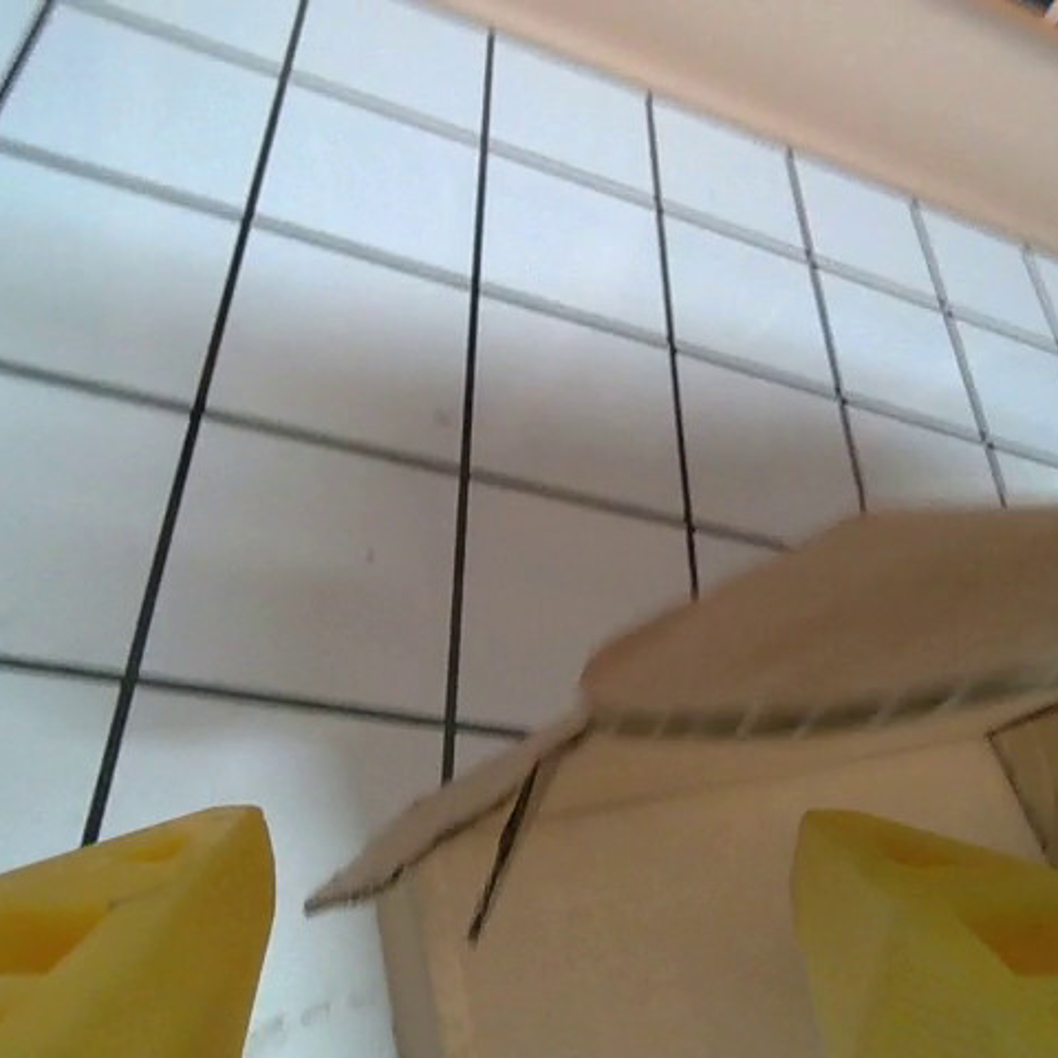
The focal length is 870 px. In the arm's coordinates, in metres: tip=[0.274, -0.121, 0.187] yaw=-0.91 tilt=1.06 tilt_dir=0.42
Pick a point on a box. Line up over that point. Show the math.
Box: at (649, 847)
Going straight down, the gripper lands at: (269, 978)
Offset right in the picture ≈ 0.119 m
Offset up in the picture ≈ 0.043 m
Picture right, in the arm's axes = (cos(yaw), sin(yaw)) = (cos(-0.91), sin(-0.91)) = (0.614, -0.790)
Picture up, in the arm's axes = (-sin(yaw), cos(yaw)) = (0.790, 0.614)
Move = offset right * picture right + offset up * picture up = 0.119 * (0.614, -0.790) + 0.043 * (0.790, 0.614) = (0.107, -0.068) m
Goal = tip + move = (0.274, -0.121) + (0.107, -0.068) = (0.381, -0.189) m
Length of the move = sqrt(0.107^2 + (-0.068)^2) = 0.127 m
Lined up to begin with (within 0.02 m)? 0.127 >= 0.02, so no
